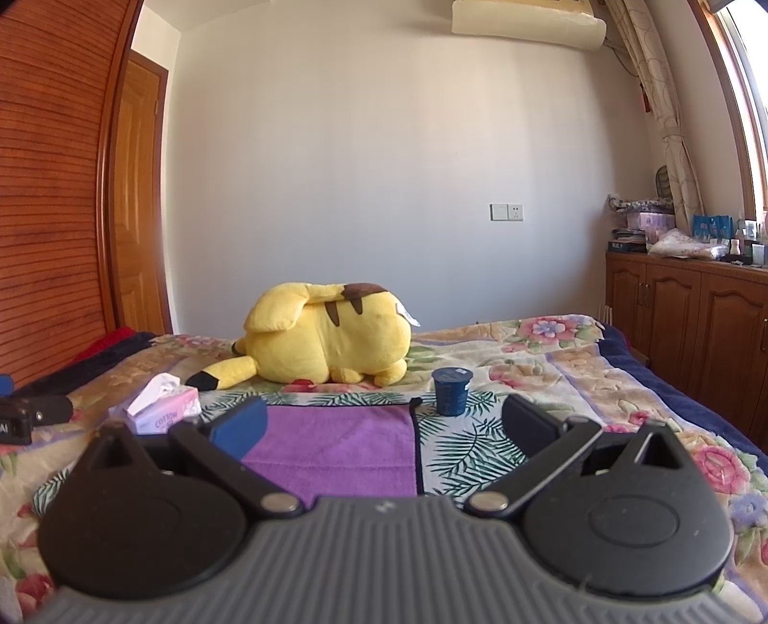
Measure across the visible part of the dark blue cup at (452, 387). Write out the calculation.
True size ~ 8.2 cm
Edge pixels: (452, 367), (452, 416)
Size in the image = 416 - 367 = 49 px
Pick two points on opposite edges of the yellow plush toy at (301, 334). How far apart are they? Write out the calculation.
True size ~ 21.7 cm
Edge pixels: (300, 283), (302, 379)
Size in the image = sqrt((302 - 300)**2 + (379 - 283)**2) = 96 px
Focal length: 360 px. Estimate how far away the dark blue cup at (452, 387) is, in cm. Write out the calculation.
Depth = focal length * true size / size in the image = 360 * 8.2 / 49 = 60.2 cm
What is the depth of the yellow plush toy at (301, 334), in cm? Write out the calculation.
Depth = focal length * true size / size in the image = 360 * 21.7 / 96 = 81.4 cm
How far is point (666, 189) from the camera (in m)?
1.406
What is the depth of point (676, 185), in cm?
119.9
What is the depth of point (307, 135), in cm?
165.6
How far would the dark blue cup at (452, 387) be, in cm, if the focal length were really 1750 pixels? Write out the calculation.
Depth = focal length * true size / size in the image = 1750 * 8.2 / 49 = 292.9 cm
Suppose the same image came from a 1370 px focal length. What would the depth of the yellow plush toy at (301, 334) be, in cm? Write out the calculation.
Depth = focal length * true size / size in the image = 1370 * 21.7 / 96 = 309.7 cm
